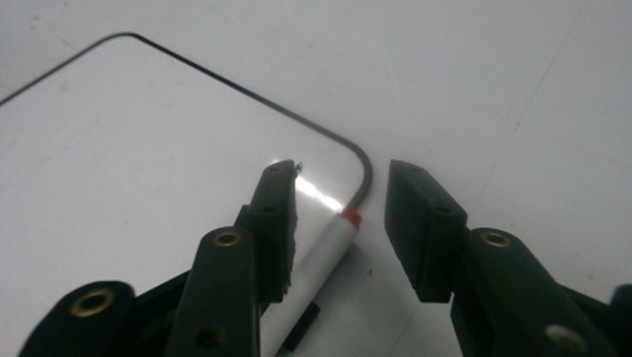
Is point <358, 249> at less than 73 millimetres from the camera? no
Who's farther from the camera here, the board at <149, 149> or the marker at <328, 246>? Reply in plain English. the board
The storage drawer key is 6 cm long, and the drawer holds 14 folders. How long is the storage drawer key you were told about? The storage drawer key is 6 cm long.
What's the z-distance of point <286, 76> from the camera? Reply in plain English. Estimated at 180 millimetres.
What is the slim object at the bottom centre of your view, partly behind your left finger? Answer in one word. Marker
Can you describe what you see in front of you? My two dark gripper fingers reach in from the bottom of the view over a pale surface. A white board with a dark rim and rounded corners lies on the left, reflecting a bright streak of light. A white marker with a red end lies near the board's corner, partly hidden by my left finger.
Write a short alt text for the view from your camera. A dark robot gripper is open above a white marker with a red end, beside a dark-rimmed white board.
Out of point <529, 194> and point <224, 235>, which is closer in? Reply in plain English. I'd say point <224, 235>.
